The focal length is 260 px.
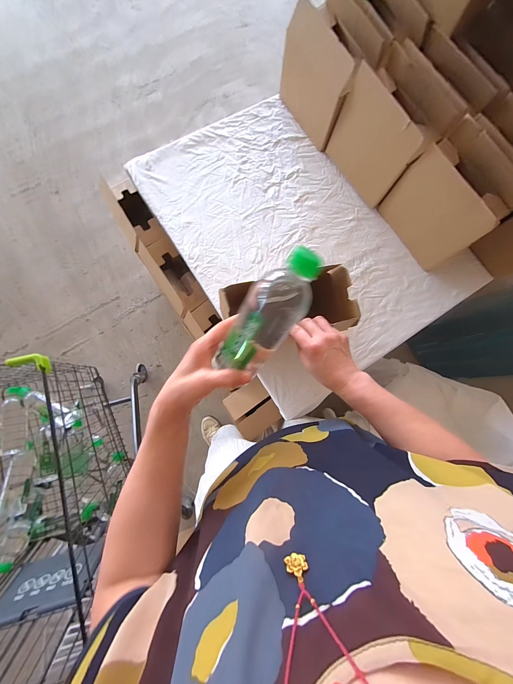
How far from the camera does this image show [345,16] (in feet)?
2.082

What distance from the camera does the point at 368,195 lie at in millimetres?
749

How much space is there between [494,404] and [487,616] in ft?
3.066

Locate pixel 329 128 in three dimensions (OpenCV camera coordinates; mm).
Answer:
(201, -590, 713)

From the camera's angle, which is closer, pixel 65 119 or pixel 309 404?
pixel 309 404

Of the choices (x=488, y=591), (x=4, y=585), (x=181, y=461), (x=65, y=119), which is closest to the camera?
(x=488, y=591)

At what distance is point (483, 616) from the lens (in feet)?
0.466

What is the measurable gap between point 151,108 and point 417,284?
74.01 inches

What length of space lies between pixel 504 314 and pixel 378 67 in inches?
39.82

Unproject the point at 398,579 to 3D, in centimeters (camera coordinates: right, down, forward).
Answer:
(9.2, 15.4, 16.7)

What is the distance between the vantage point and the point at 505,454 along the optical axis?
781mm

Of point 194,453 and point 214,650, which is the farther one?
point 194,453

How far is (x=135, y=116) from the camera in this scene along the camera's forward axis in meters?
1.548

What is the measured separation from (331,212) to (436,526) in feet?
2.524

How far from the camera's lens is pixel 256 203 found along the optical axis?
0.738 meters

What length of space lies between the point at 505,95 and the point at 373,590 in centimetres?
97.9

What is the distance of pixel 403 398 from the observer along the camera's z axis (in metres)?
0.977

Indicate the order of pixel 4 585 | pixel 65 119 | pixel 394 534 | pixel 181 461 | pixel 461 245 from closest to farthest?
pixel 394 534 → pixel 181 461 → pixel 461 245 → pixel 4 585 → pixel 65 119

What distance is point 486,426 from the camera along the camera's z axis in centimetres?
82.6

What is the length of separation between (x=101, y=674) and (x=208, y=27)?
2.743 m

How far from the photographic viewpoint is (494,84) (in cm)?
60.1

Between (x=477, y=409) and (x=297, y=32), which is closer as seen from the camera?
(x=297, y=32)

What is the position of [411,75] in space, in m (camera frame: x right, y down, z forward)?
(0.360, -0.619, 0.600)
